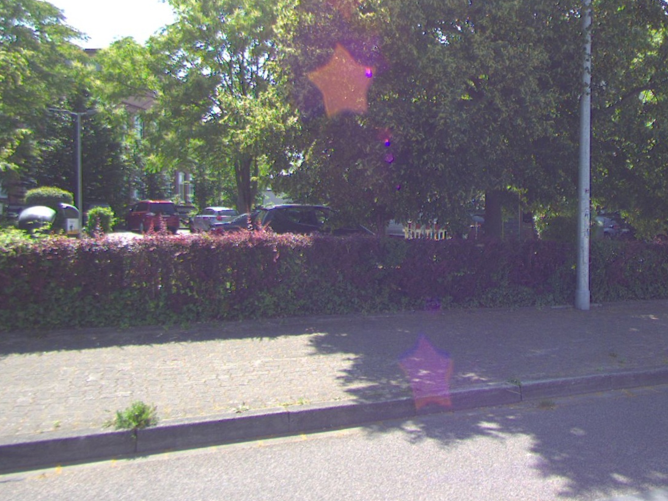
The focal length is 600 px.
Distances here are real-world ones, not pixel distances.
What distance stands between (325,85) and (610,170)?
6220 millimetres

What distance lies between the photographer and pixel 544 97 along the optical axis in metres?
8.39

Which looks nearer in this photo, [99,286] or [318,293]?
[99,286]

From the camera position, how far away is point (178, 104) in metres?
25.6

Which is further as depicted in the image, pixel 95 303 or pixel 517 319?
pixel 517 319

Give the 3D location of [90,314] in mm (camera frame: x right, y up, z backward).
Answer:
(-2628, -660, -6996)

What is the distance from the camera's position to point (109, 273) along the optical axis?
706 centimetres

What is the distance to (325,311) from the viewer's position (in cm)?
779

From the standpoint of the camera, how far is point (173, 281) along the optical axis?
7.30 m

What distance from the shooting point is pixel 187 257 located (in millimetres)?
7543

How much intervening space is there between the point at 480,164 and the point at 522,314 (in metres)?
2.55

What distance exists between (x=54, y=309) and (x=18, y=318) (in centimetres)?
35

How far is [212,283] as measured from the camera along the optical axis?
24.2ft

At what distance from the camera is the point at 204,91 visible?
69.7 feet

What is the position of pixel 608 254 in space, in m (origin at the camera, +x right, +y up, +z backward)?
(4.40, -0.07, -9.23)

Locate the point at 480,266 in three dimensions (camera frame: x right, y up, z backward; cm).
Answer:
(211, -23, -847)

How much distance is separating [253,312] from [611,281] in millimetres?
5718

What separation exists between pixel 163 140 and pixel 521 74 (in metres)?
14.2

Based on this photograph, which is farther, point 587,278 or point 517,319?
point 587,278

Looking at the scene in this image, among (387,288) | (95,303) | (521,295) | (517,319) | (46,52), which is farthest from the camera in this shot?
(46,52)

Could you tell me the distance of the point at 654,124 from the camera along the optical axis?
372 inches

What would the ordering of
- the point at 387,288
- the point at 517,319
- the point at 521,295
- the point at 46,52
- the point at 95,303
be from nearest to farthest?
the point at 95,303 < the point at 517,319 < the point at 387,288 < the point at 521,295 < the point at 46,52

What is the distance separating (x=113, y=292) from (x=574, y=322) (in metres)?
5.49
